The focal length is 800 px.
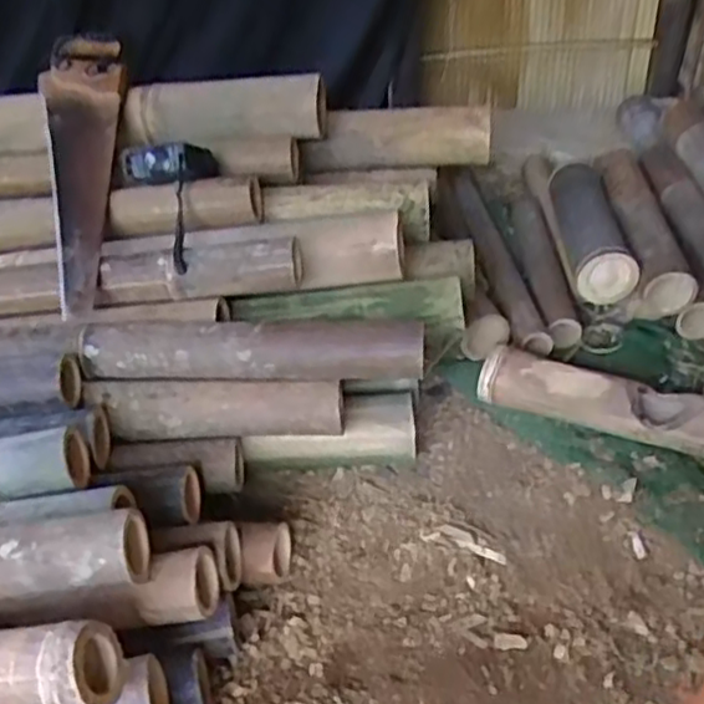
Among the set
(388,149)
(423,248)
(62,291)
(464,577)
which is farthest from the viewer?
(388,149)

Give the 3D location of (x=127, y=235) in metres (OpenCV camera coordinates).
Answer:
(-0.259, -0.134, 0.926)

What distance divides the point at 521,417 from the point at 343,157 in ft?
1.471

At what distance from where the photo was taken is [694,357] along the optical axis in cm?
102.3

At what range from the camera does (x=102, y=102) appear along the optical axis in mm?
1001

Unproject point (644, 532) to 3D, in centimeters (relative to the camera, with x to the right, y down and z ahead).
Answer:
(29.5, 18.2, 81.5)

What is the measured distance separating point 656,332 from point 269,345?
0.537 m

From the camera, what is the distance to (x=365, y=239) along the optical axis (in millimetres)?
902

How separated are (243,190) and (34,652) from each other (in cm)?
55.3

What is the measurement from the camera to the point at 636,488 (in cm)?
85.5

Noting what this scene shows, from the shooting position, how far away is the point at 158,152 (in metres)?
0.910

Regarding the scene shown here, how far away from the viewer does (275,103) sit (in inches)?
39.97

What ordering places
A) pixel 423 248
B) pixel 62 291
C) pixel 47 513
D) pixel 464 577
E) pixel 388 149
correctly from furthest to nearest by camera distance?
pixel 388 149 → pixel 423 248 → pixel 62 291 → pixel 464 577 → pixel 47 513

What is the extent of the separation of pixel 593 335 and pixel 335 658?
21.95 inches

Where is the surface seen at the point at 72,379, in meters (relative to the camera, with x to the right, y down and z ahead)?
(-0.278, 0.028, 0.791)

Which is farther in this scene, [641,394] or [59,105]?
[59,105]

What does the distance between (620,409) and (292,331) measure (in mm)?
373

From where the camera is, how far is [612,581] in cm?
77.6

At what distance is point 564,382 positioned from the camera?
0.907 metres

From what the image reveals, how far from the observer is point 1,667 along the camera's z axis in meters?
0.523

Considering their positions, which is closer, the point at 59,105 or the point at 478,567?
the point at 478,567

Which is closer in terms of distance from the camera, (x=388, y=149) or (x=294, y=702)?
(x=294, y=702)

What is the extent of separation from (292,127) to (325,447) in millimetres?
421
